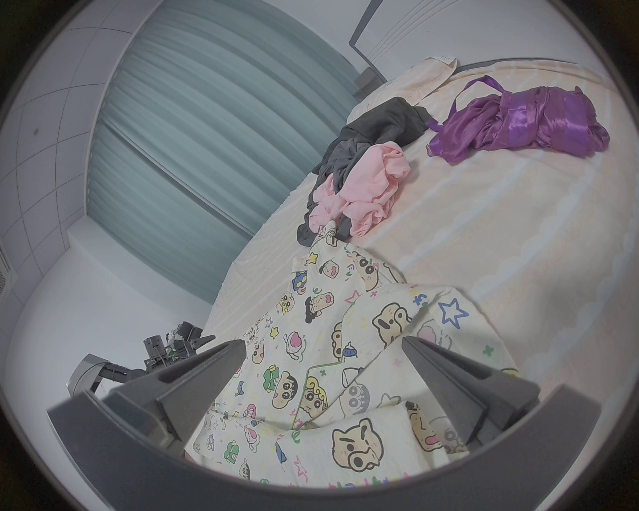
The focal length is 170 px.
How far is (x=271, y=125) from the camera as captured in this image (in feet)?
3.831

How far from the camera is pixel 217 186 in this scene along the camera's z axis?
1.409m

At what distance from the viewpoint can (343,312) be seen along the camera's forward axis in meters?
0.210

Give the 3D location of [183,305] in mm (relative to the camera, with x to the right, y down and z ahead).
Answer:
(-1993, 734, 2070)

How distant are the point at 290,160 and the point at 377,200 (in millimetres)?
1354

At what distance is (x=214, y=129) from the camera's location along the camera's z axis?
1.116m

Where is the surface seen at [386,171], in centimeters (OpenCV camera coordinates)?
(11.0, -13.6, 25.4)

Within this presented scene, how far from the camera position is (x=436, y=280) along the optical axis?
0.153 m

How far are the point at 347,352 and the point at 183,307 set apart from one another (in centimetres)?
283.5

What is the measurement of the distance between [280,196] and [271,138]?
0.517 meters

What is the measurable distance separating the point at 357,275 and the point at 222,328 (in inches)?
26.41

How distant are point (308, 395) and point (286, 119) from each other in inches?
63.61

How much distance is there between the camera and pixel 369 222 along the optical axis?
27.2cm

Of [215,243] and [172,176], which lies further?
[215,243]

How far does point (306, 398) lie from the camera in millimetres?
169

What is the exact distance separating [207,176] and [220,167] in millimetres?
159

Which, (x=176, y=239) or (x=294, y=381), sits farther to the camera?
(x=176, y=239)

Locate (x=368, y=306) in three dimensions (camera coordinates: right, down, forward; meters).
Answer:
(0.053, 0.055, 0.175)

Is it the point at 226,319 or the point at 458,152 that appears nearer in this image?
the point at 458,152

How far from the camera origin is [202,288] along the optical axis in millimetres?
2128

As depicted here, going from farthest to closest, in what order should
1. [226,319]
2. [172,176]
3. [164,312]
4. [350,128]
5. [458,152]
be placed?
[164,312] > [172,176] > [226,319] > [350,128] > [458,152]

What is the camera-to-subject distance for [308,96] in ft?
3.535

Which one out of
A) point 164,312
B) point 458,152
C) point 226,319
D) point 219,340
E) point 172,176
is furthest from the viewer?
point 164,312
